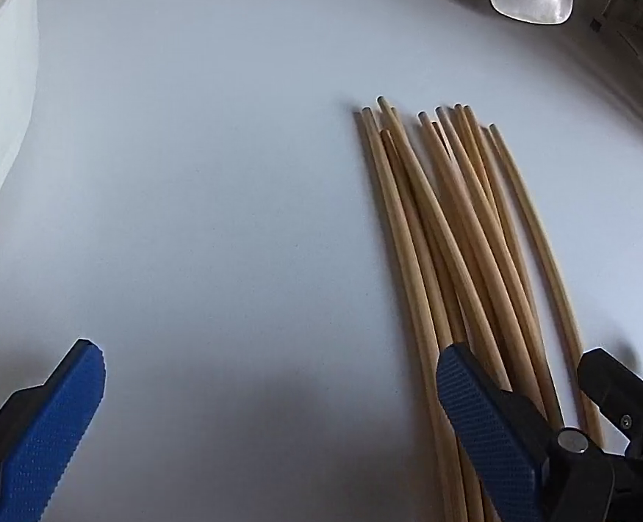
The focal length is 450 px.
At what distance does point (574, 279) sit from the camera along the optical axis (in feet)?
0.647

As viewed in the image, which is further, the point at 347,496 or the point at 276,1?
the point at 276,1

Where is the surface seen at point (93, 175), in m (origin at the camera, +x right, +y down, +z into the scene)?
(-0.094, -0.034, 0.168)

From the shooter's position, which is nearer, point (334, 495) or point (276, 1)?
point (334, 495)

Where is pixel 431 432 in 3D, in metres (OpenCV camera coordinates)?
(0.040, 0.061, 0.149)

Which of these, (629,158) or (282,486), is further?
(629,158)

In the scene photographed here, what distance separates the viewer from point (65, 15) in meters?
0.217

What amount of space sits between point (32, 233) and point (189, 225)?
64mm

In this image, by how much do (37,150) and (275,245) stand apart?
4.54 inches

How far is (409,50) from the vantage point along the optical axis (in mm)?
259

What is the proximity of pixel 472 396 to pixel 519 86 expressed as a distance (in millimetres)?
246

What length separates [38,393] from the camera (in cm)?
8.0

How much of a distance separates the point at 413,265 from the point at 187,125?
11.6 centimetres

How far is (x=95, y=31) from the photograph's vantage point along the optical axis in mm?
214

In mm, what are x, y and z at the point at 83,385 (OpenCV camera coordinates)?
(-56, 31, 95)

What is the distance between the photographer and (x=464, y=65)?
265mm

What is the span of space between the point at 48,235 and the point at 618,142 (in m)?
0.354

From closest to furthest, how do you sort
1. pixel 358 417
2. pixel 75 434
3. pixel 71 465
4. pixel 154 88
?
pixel 75 434
pixel 71 465
pixel 358 417
pixel 154 88

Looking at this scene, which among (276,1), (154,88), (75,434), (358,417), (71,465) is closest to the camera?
(75,434)

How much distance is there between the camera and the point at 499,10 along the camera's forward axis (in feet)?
0.994

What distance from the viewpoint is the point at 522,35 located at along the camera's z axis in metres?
0.314

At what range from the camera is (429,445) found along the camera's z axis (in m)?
0.147

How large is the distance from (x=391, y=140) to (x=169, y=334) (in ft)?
0.438
